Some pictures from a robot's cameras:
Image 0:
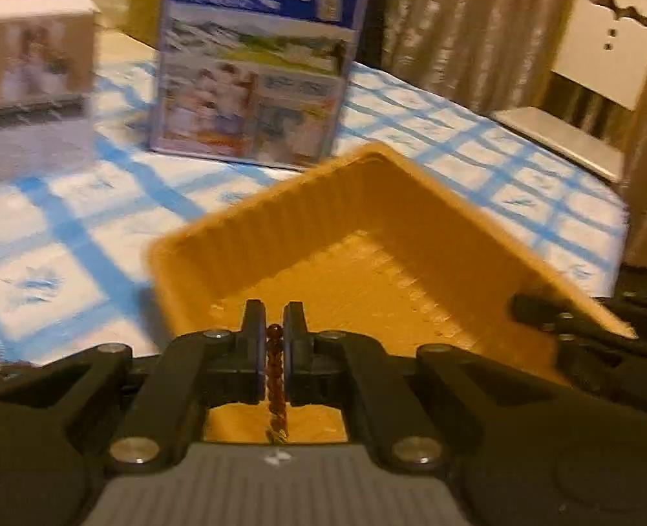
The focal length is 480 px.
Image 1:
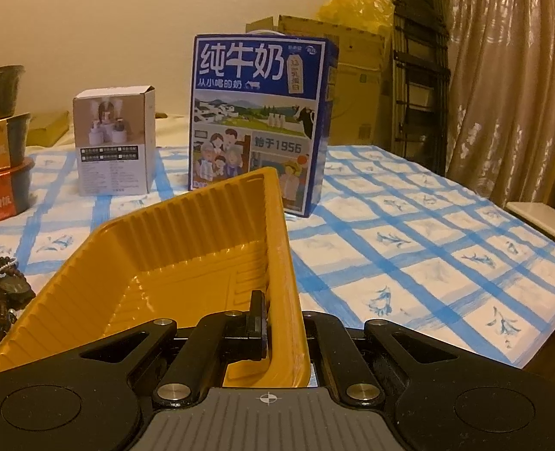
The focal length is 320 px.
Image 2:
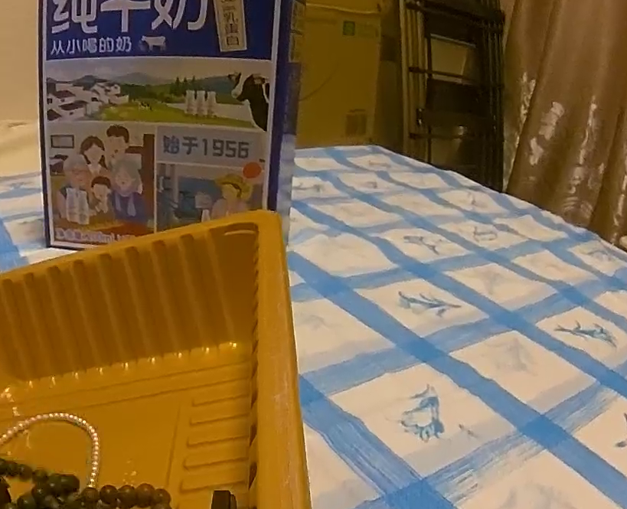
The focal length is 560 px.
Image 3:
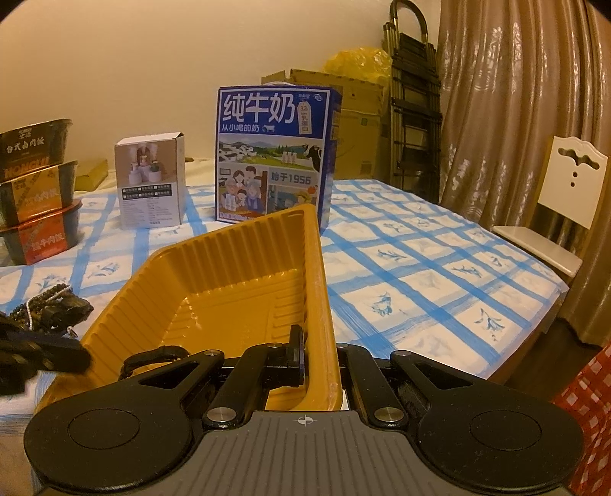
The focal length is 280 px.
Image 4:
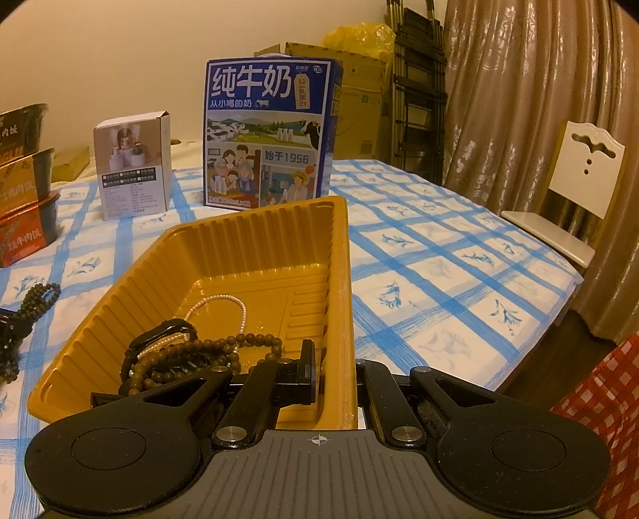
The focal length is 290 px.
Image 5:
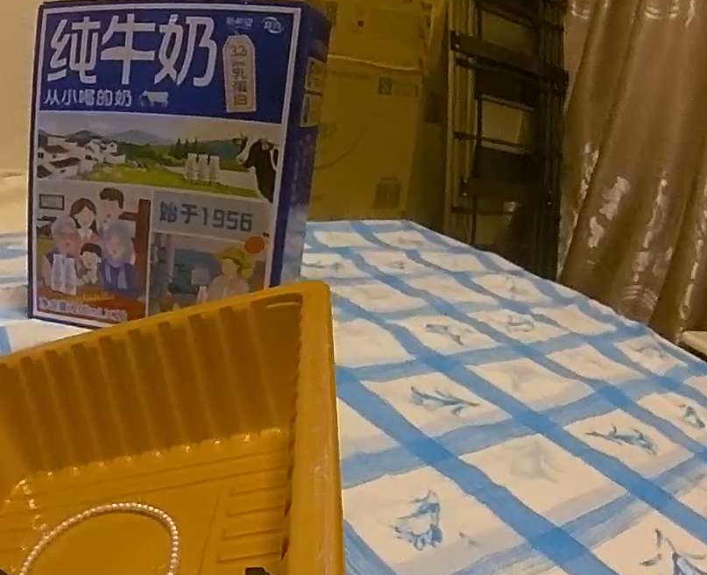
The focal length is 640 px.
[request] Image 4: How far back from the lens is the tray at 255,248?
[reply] 29.7 centimetres
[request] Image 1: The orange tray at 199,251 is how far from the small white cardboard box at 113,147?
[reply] 31.9 centimetres
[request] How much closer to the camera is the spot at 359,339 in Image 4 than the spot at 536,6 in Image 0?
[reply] 117.0 centimetres
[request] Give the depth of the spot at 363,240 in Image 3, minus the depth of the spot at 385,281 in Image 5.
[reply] -23.4 centimetres
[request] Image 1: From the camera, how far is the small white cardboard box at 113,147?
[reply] 49.4 centimetres
